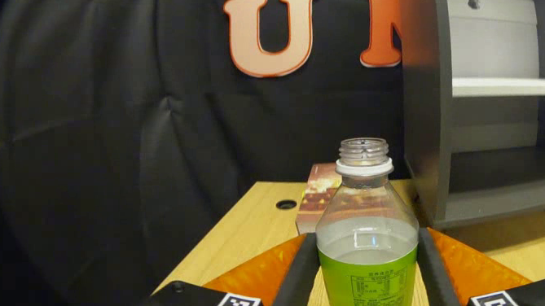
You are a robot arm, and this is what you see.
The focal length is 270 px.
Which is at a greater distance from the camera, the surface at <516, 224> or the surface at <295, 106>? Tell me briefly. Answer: The farther one is the surface at <295, 106>.
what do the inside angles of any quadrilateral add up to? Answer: they always add up to 360 degrees.
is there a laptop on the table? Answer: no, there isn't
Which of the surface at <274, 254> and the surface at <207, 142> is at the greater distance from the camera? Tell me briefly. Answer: That would be the surface at <207, 142>.
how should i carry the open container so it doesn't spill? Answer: keep it upright and don't squeeze hard
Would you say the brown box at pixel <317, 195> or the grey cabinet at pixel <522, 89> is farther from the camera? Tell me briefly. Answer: Farther: the brown box
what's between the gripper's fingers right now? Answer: a clear plastic bottle with a green label
